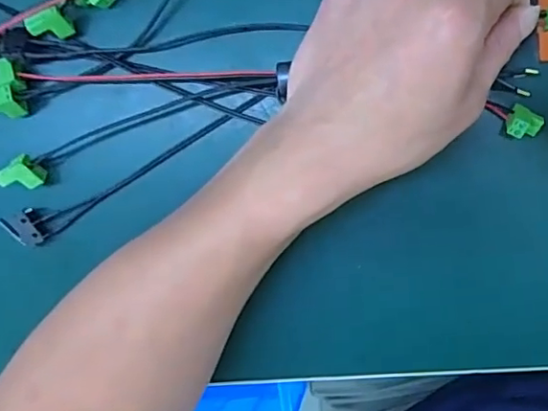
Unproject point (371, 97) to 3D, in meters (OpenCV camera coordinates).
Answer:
(0.043, -0.047, 0.241)

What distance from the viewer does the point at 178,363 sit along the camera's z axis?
0.969ft

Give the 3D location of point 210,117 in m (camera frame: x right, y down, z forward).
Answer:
(-0.032, -0.050, 0.329)

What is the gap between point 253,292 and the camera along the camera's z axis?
311 mm

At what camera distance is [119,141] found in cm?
34.2

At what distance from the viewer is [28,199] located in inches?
13.84

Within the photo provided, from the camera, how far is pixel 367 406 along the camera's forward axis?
18.46 inches

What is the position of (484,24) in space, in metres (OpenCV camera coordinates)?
(0.090, -0.079, 0.228)

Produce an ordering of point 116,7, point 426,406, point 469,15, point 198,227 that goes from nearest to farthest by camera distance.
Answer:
1. point 469,15
2. point 198,227
3. point 116,7
4. point 426,406

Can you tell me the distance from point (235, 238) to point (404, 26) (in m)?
0.119

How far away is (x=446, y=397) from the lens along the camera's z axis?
1.392ft

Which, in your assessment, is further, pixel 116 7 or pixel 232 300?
pixel 116 7

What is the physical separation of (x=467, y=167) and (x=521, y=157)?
0.108ft

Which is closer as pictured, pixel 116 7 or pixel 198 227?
pixel 198 227

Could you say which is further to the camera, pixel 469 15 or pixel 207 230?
pixel 207 230

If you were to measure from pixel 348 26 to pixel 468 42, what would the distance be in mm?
57

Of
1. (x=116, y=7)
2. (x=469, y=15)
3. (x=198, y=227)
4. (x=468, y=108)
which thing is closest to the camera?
(x=469, y=15)

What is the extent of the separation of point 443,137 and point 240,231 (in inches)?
3.94

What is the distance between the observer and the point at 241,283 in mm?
289

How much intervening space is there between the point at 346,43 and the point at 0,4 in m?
0.212

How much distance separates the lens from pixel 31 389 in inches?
11.37

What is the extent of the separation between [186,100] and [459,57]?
6.31 inches

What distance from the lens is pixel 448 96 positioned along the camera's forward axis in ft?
0.772
